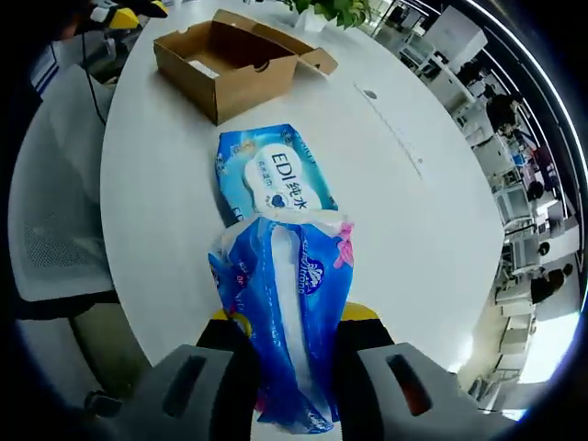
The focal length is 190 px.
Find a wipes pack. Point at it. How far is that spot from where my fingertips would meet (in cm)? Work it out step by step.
Where the fingertips would meet: at (311, 296), depth ~ 12.8 cm
Wipes pack: at (266, 165), depth ~ 21.2 cm
Forward = object depth - fingertip depth = 21.2 - 12.8 = 8.4 cm
Right of the fingertips ~ -4.3 cm
Down from the fingertips ~ -11.3 cm
Straight-line distance = sqrt(forward**2 + right**2 + down**2) = sqrt(8.4**2 + (-4.3)**2 + (-11.3)**2) = 14.7 cm
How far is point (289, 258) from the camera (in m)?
0.081
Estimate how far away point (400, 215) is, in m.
0.296
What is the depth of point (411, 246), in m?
0.285
